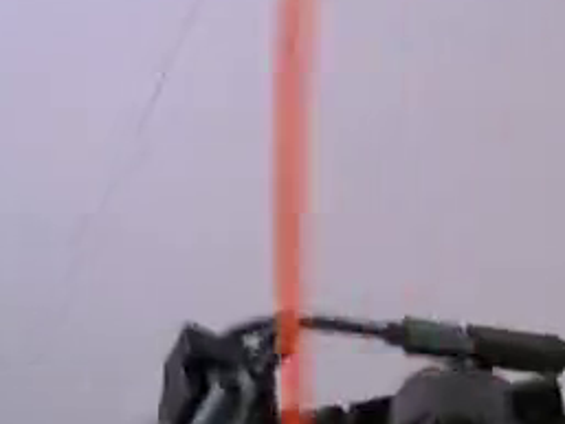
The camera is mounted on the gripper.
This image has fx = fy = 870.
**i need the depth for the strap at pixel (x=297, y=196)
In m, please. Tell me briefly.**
It's roughly 0.854 meters from the lens.

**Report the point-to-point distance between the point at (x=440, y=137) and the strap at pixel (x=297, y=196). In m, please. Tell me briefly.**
It comes to 0.150 meters.

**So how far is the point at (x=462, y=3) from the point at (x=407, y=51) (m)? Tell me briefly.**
Straight line: 0.070 meters.

